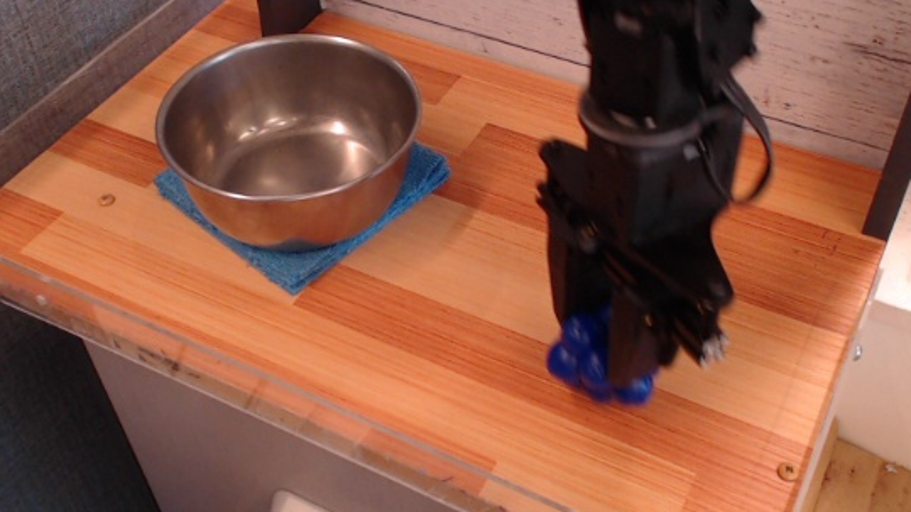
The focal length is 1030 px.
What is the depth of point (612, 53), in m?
0.312
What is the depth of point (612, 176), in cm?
33.8
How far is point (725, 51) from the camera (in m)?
0.312
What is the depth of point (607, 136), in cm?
31.9
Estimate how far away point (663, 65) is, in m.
0.303
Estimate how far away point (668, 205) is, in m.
0.343
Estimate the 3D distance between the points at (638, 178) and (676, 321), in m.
0.053
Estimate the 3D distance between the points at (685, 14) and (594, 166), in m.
0.065
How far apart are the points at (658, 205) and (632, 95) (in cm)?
4.3
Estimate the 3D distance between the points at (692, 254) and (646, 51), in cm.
7.3
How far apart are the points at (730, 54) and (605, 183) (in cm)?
5.9
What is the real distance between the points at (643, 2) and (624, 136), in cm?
4.0
